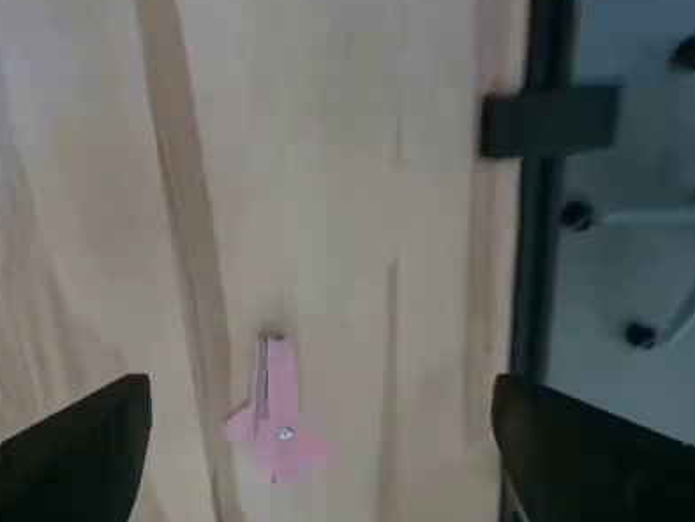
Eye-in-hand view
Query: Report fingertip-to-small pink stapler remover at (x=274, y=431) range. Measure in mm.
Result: 138 millimetres.
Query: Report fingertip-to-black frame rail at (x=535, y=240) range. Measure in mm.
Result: 172 millimetres.
